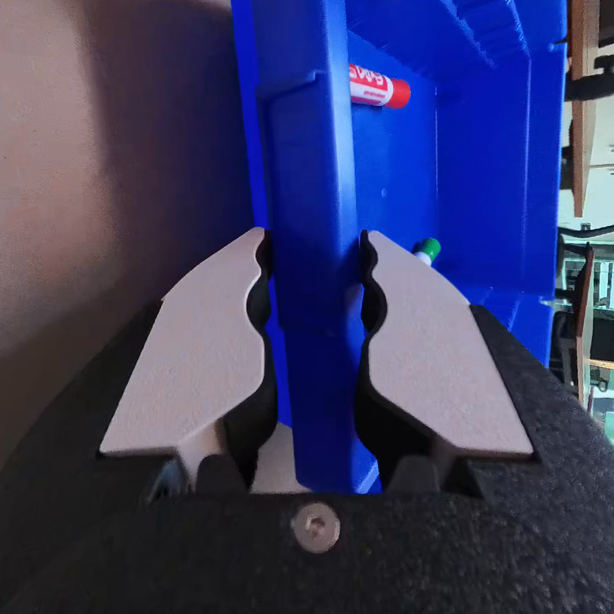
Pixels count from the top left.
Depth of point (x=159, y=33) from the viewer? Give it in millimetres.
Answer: 133 mm
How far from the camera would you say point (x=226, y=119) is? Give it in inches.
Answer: 6.4 in
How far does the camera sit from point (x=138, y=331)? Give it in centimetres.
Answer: 8.8 cm
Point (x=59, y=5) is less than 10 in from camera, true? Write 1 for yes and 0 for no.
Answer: 1
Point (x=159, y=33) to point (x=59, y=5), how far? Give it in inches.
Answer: 1.3 in
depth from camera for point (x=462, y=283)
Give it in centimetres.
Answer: 36.7 cm
